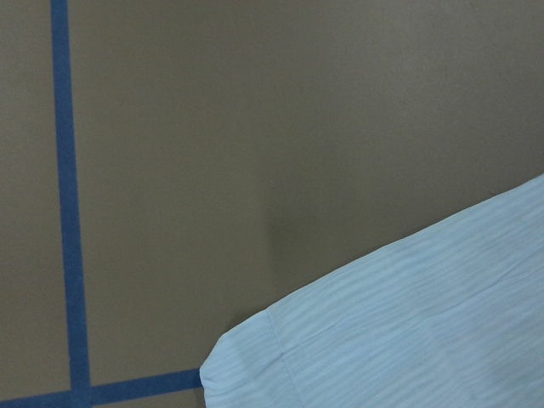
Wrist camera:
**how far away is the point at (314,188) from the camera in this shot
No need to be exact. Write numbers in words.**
twenty-four centimetres

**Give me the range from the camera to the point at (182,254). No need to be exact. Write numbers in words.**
twenty-three centimetres

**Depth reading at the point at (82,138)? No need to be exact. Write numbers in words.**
twenty-three centimetres

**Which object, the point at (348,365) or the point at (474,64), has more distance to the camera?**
the point at (474,64)

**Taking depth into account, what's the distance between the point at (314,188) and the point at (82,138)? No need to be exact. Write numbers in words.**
fourteen centimetres

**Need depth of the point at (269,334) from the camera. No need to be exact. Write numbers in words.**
twenty-two centimetres

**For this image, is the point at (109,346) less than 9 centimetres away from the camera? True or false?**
false

